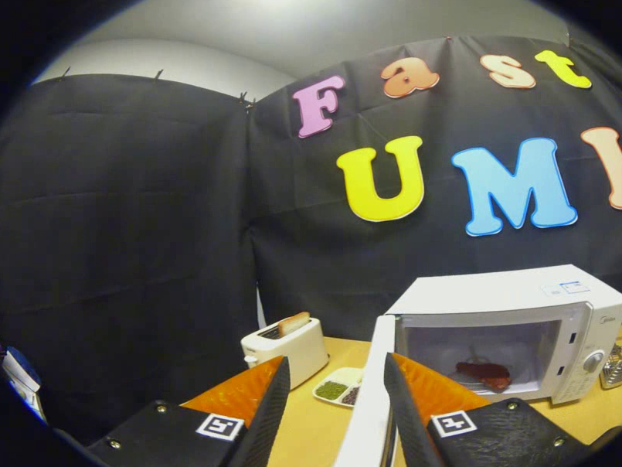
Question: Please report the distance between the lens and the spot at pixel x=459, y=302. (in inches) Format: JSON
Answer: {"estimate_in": 13.2}

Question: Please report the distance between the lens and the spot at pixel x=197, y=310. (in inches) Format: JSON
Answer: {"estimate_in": 31.5}

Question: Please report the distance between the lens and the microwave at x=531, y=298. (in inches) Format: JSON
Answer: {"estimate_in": 10.1}

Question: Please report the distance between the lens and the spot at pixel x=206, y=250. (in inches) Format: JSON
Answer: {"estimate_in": 34.7}

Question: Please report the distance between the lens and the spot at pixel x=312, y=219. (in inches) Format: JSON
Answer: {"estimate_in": 37.0}

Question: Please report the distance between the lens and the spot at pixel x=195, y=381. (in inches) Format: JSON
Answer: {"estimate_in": 27.5}

